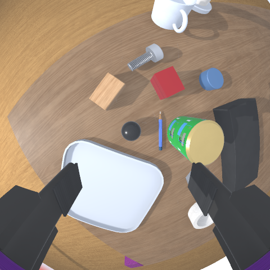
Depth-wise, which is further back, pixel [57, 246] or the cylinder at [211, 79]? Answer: pixel [57, 246]
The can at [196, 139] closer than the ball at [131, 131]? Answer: yep
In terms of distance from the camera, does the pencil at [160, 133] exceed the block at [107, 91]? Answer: yep
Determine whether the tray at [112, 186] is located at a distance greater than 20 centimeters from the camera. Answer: yep
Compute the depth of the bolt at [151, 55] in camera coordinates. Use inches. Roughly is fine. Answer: 9 inches
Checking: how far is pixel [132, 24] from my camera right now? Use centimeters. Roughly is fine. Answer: 22 centimeters
